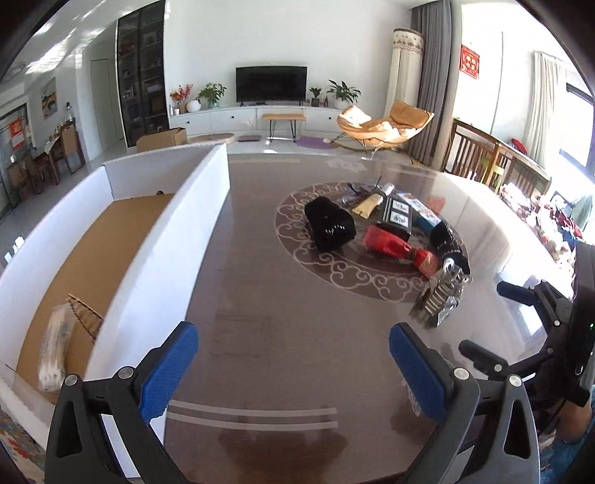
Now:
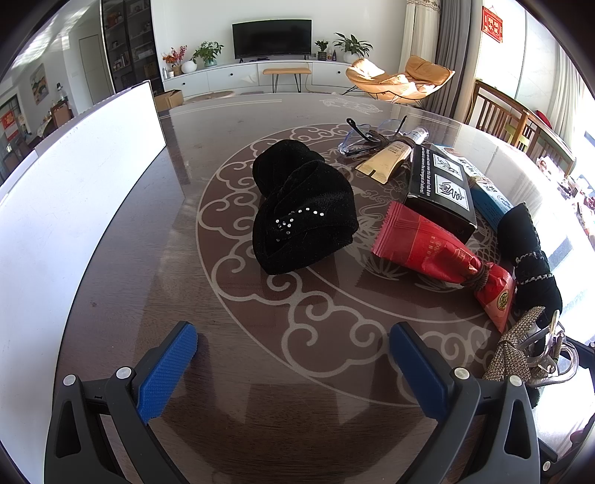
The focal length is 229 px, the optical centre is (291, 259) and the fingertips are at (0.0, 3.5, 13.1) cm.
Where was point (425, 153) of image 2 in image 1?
[388, 200]
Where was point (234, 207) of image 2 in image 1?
[294, 228]
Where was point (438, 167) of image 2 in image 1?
[394, 208]
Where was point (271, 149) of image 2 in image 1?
[313, 201]
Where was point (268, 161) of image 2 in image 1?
[311, 206]
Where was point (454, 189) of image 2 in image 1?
[401, 218]
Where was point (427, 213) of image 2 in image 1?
[386, 229]
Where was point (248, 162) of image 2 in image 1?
[294, 206]
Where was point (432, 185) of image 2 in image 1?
[389, 217]
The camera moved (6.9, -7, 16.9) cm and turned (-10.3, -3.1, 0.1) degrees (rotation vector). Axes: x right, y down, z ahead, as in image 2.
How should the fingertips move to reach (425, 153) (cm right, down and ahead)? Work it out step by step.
In image 1: (388, 200)
Lens distortion: too large to triangulate
Depth by eye ≈ 17.5 cm
Right of the camera ≈ 12.8 cm
Down from the camera ≈ -10.1 cm
Offset = (right, down, depth) − fingertips = (12.8, -10.1, 17.5) − (0.0, 3.5, 13.1) = (12.8, -13.6, 4.4) cm
Would the fingertips close on that exact spot? no
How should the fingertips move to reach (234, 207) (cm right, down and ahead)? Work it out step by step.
In image 1: (294, 228)
Lens distortion: small
Corrected for the turn = (294, 228) rotated by (10.3, 3.1, -0.1) degrees = (307, 184)
Parallax in x = 307 − 234 = 73 px
Pixels from centre = 307 − 291 = 16 px
Depth = (focal length × move right − pixels from centre × move ahead) / parallax = (229 × 6.9 − 16 × 16.9) / 73 = (1580.1 − 270.4) / 73 = 1309.7 / 73 = 17.9 cm
Right of the camera ≈ -4.7 cm
Down from the camera ≈ -4.2 cm
Offset = (right, down, depth) − fingertips = (-4.7, -4.2, 17.9) − (0.0, 3.5, 13.1) = (-4.7, -7.7, 4.8) cm
Would the fingertips close on that exact spot? no
